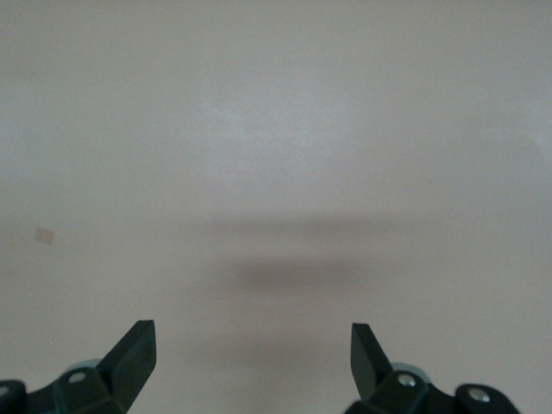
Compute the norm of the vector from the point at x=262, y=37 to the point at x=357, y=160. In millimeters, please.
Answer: 251
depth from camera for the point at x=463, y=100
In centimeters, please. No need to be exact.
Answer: 54
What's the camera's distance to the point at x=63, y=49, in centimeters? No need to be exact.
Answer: 53
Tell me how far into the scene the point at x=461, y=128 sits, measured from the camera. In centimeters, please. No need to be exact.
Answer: 55
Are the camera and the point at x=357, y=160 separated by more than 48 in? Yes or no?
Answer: no
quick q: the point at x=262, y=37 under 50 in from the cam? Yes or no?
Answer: yes
